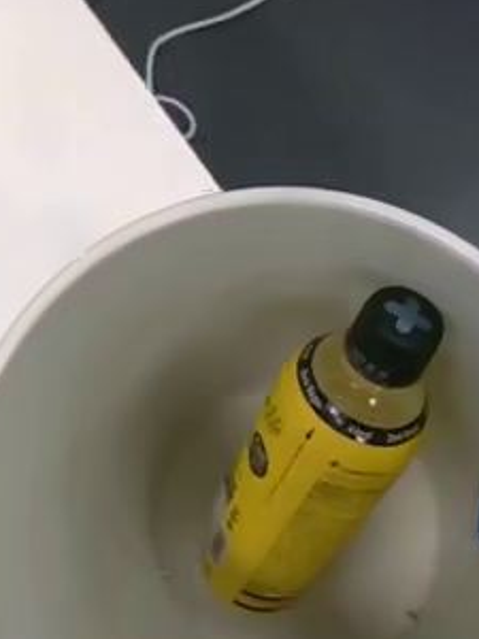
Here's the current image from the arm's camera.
(1) In this picture, how far from the camera is the spot at pixel column 39, row 52? Tell me briefly.
Solution: It's 585 mm away.
(2) whether the spot at pixel column 405, row 235 is farther from the viewer than the spot at pixel column 58, row 209
Return a boolean.
Solution: false
(3) How far does the camera sit from the spot at pixel column 245, row 422? Tell me briefly.
Solution: I'd estimate 480 mm.
(4) Camera-to-spot at pixel column 147, row 263 range? Tell me briefly.
Solution: Estimated at 304 mm.
(5) What's the camera's distance to the spot at pixel column 248, row 99? Tell me briefly.
Solution: About 1393 mm.
(6) Estimate the distance from the camera to the spot at pixel column 409, row 595. Tell me briefly.
Solution: Somewhere near 460 mm.
